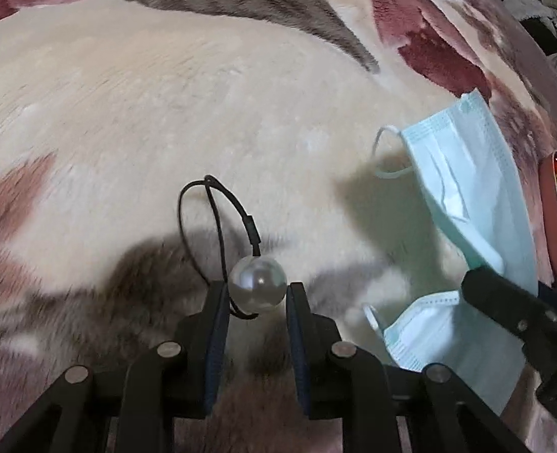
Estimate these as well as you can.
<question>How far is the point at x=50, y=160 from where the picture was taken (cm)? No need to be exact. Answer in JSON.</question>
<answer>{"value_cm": 13}</answer>
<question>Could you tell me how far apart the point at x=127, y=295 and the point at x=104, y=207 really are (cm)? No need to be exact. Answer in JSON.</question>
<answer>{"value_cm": 5}</answer>
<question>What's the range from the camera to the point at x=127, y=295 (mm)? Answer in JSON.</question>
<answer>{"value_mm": 131}</answer>
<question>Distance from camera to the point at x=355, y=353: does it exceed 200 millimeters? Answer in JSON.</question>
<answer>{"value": false}</answer>
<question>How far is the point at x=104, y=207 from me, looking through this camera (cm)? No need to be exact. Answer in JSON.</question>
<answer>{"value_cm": 14}</answer>
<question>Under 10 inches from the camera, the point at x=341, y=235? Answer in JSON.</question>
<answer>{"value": true}</answer>
